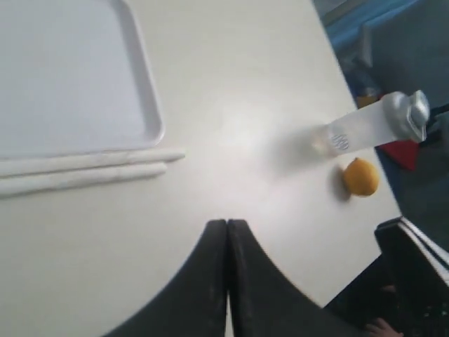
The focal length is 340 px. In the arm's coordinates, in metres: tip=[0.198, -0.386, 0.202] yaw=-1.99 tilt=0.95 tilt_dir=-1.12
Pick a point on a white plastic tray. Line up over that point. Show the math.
White plastic tray: pixel (77, 88)
Spot straight below the gripper: (39, 256)
Error right in the picture ~ 0.011 m
Error up in the picture ~ 0.154 m
Picture right, in the arm's axes = (cos(yaw), sin(yaw)) = (cos(-1.99), sin(-1.99)) = (-0.407, -0.913)
Picture up, in the arm's axes = (-sin(yaw), cos(yaw)) = (0.913, -0.407)
Move = error right * picture right + error up * picture up = 0.011 * (-0.407, -0.913) + 0.154 * (0.913, -0.407) = (0.136, -0.073) m
Target = tip + move = (0.198, -0.386) + (0.136, -0.073) = (0.334, -0.459) m
Length of the move = sqrt(0.136**2 + (-0.073)**2) = 0.154 m
Lined up before the move (within 0.02 m)? 0.154 >= 0.02, so no
